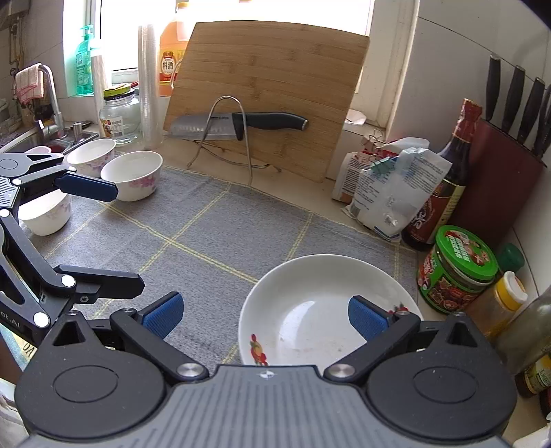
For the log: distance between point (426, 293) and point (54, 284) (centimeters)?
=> about 37.1 cm
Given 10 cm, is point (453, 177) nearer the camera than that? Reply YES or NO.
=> NO
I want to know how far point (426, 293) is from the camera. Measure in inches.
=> about 11.2 in
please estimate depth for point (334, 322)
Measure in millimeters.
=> about 241 mm
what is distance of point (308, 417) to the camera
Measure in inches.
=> about 1.6 in
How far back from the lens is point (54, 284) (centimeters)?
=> about 8.6 cm
